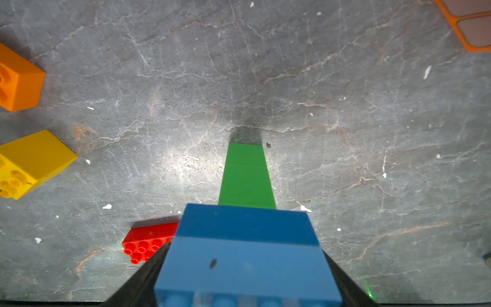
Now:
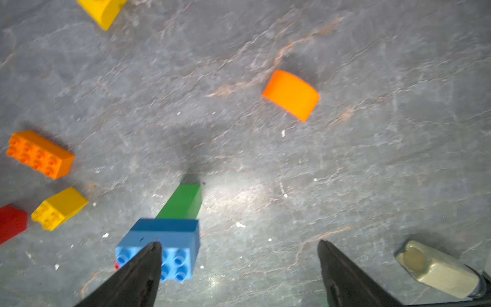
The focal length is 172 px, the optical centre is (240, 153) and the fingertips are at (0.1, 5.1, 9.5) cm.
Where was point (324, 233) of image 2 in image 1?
[413, 227]
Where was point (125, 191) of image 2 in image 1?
[139, 145]
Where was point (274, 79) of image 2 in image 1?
out of view
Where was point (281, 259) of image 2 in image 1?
[343, 252]
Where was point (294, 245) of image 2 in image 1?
[368, 238]
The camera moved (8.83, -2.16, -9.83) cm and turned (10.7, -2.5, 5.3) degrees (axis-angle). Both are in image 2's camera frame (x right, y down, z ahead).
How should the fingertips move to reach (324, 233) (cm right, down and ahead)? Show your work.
In image 1: (413, 227)
Lens distortion: small
With the camera's turn undone = (413, 227) rotated by (-10.7, 2.5, -5.3) degrees = (456, 254)
Parallax in x = 456 - 324 = 132 px
Pixels from centre = 456 - 240 = 216 px
Depth = (focal length · move right - pixels from centre · move ahead) / parallax = (172 · 8.83 - 216 · (-9.83)) / 132 = (1518.76 - (-2123.28)) / 132 = 3642.04 / 132 = 27.6 cm
Right of the camera ≈ 13.6 cm
Down from the camera ≈ 12.0 cm
From the fingertips = (right, down, depth) - fingertips = (13.6, 12.0, 27.6) - (0.1, 5.1, 9.5) = (13.5, 6.9, 18.1) cm
Between the fingers? no
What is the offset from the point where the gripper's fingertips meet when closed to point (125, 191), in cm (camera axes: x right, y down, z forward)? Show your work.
In image 1: (139, 145)
Lens distortion: small
With the camera's turn undone = (139, 145) rotated by (-10.7, 2.5, -5.3) degrees = (149, 186)
Parallax in x = 149 - 125 = 24 px
Pixels from centre = 149 - 240 = -91 px
Depth = (focal length · move right - pixels from centre · move ahead) / parallax = (172 · 8.83 - (-91) · (-9.83)) / 24 = (1518.76 - 894.53) / 24 = 624.23 / 24 = 26.0 cm
Right of the camera ≈ -17.4 cm
Down from the camera ≈ 5.4 cm
From the fingertips = (right, down, depth) - fingertips = (-17.4, 5.4, 26.0) - (0.1, 5.1, 9.5) = (-17.5, 0.3, 16.5) cm
Between the fingers? no
